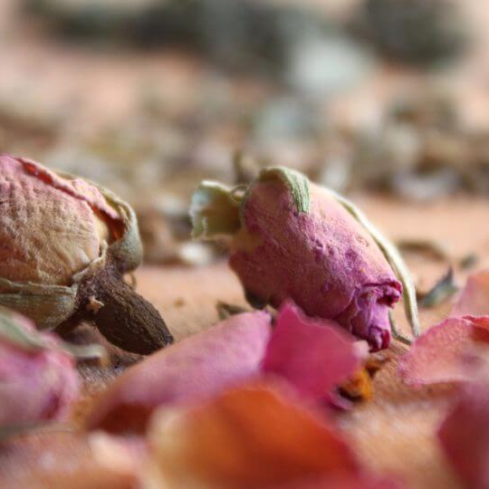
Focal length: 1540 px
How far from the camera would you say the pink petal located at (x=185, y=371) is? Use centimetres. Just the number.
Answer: 9.6
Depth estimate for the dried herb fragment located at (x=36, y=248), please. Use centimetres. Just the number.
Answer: 10.3
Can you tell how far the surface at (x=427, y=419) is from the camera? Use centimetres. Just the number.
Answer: 10.3
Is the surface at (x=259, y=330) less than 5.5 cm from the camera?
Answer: No.
